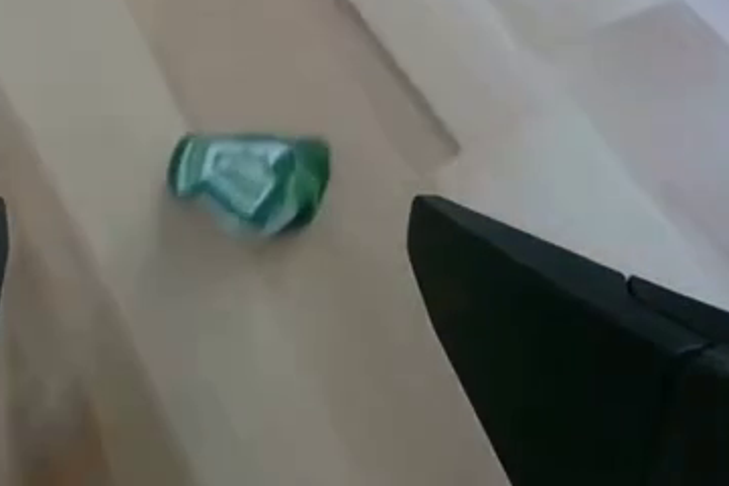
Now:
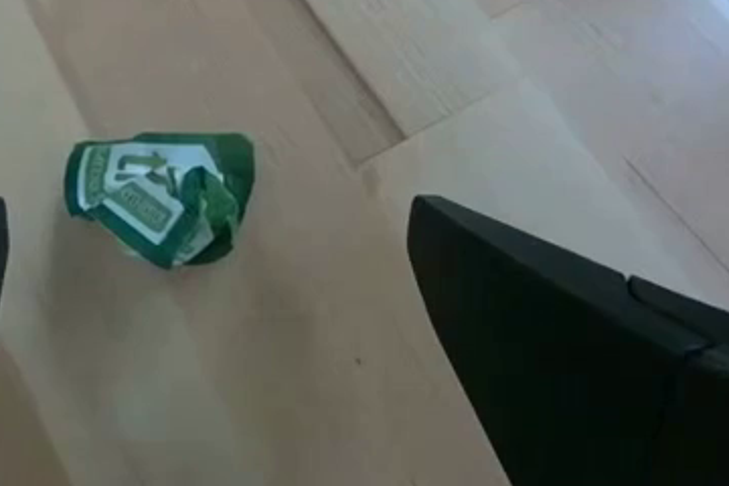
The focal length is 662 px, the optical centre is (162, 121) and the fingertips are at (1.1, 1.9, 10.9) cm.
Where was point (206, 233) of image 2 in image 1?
[292, 207]
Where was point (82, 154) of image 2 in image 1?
[184, 148]
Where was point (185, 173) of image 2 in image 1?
[277, 155]
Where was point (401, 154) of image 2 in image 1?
[457, 165]
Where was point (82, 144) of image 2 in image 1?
[185, 138]
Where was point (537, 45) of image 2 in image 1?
[579, 82]
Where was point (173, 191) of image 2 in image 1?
[266, 169]
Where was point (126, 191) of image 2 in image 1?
[228, 168]
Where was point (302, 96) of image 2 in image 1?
[372, 112]
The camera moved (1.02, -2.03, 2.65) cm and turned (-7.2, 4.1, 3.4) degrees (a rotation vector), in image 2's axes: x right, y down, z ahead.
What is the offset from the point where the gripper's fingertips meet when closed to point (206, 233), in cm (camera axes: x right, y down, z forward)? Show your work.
In image 1: (292, 207)
Lens distortion: small
Corrected for the turn = (292, 207) rotated by (7.2, -4.1, -3.4) degrees = (245, 117)
Disparity in y = 117 - 233 = -116 px
Pixels from centre = 117 - 121 = -4 px
Depth = (focal length · move down - pixels from centre · move ahead) / disparity = (662 · (-2.03) - (-4) · 2.65) / (-116) = (-1343.86 - (-10.6)) / (-116) = -1333.26 / (-116) = 11.5 cm
Right of the camera = (x - centre x) · depth / focal length = (206 - 162) · 11.5 / 662 = 0.8 cm
Down from the camera = (y - centre y) · depth / focal length = (233 - 121) · 11.5 / 662 = 1.9 cm
From the fingertips = (right, down, depth) - fingertips = (0.8, 1.9, 11.5) - (1.1, 1.9, 10.9) = (-0.3, 0.0, 0.6) cm
Is that point where the fingertips would close? maybe
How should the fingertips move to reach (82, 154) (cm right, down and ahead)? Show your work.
In image 1: (184, 148)
Lens distortion: small
Corrected for the turn = (184, 148) rotated by (7.2, -4.1, -3.4) degrees = (136, 65)
Disparity in y = 65 - 154 = -89 px
Pixels from centre = 65 - 121 = -56 px
Depth = (focal length · move down - pixels from centre · move ahead) / disparity = (662 · (-2.03) - (-56) · 2.65) / (-89) = (-1343.86 - (-148.4)) / (-89) = -1195.46 / (-89) = 13.4 cm
Right of the camera = (x - centre x) · depth / focal length = (82 - 162) · 13.4 / 662 = -1.6 cm
Down from the camera = (y - centre y) · depth / focal length = (154 - 121) · 13.4 / 662 = 0.7 cm
From the fingertips = (right, down, depth) - fingertips = (-1.6, 0.7, 13.4) - (1.1, 1.9, 10.9) = (-2.7, -1.2, 2.5) cm
Is that point where the fingertips would close? no
